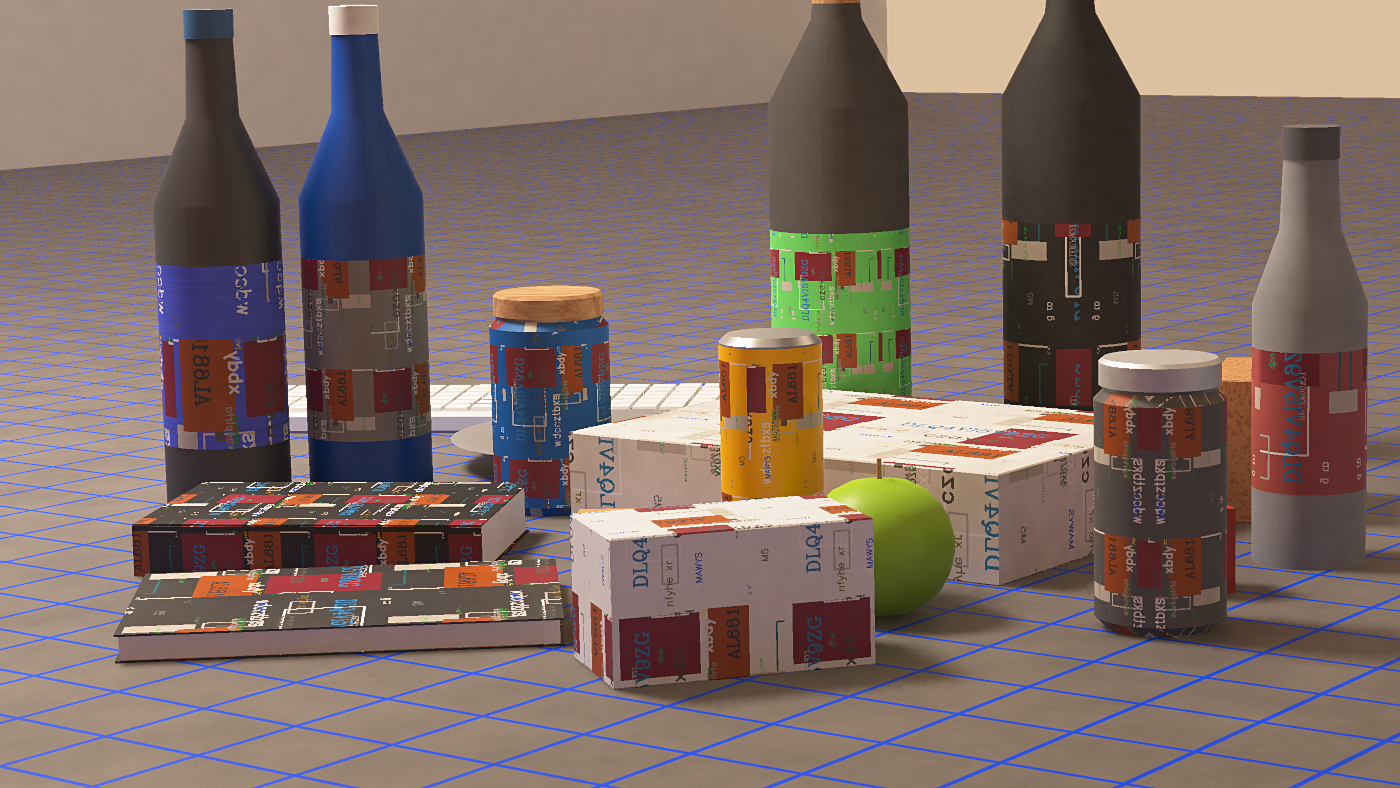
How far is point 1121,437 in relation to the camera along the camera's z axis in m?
1.432

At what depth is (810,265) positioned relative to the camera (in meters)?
1.871

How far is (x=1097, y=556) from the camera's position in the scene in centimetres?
145.7

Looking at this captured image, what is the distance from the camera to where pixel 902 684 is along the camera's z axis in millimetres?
1364

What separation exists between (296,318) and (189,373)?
1.011 metres

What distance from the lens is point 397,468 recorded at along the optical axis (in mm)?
1840

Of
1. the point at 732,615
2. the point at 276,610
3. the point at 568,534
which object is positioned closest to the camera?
the point at 732,615

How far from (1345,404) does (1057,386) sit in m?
0.351

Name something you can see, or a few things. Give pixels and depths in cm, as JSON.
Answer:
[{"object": "book", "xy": [342, 611], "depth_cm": 147.9}]

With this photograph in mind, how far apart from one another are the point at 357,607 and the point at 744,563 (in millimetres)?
220

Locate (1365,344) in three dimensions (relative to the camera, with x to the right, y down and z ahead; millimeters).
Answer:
(349, -26, 1588)

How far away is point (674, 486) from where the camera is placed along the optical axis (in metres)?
1.689

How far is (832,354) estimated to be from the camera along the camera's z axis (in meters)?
1.875

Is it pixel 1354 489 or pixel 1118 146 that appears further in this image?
pixel 1118 146

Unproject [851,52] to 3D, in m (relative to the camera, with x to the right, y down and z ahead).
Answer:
(0.093, -0.210, 1.866)

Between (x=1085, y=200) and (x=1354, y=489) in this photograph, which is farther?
(x=1085, y=200)

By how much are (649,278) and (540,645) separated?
166.0cm

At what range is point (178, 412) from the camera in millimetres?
1821
